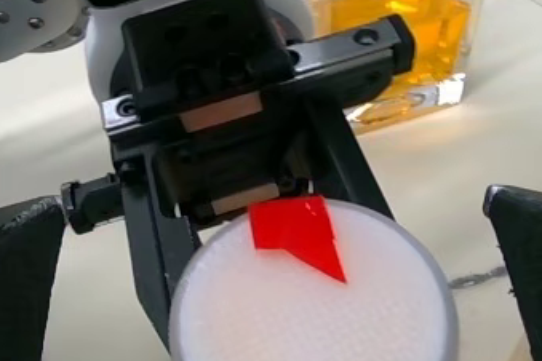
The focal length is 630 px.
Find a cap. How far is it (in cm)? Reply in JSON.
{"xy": [314, 341], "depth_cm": 8.0}
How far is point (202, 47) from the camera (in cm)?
15.0
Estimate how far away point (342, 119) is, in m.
0.151
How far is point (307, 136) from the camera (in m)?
0.156
